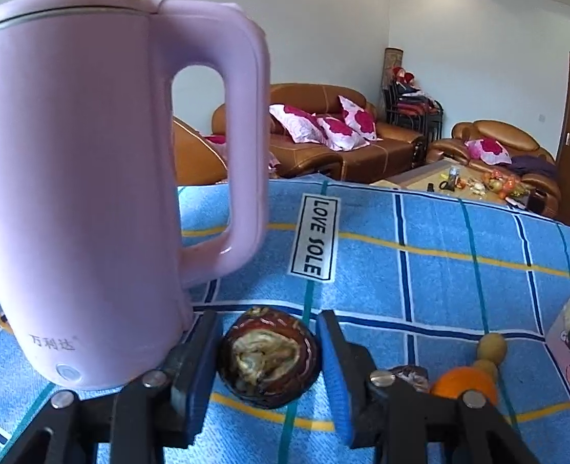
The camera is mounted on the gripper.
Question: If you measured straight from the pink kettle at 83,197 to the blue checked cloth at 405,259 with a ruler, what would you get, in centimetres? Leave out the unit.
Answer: 24.1

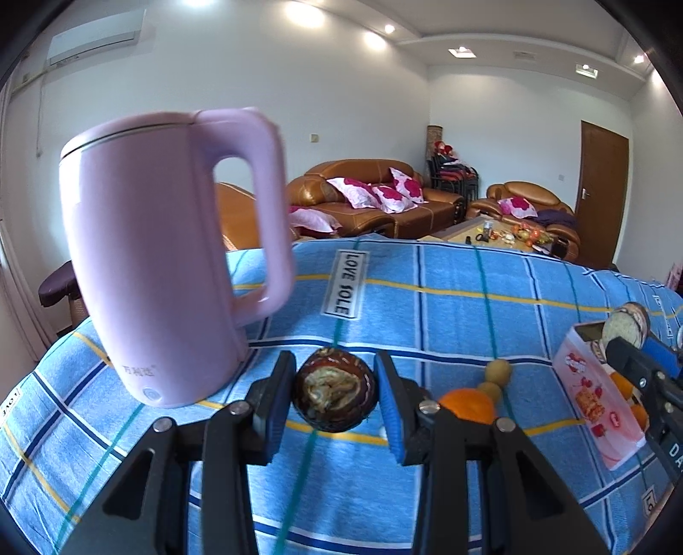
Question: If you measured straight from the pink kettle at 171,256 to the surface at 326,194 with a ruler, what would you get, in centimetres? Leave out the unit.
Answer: 218.5

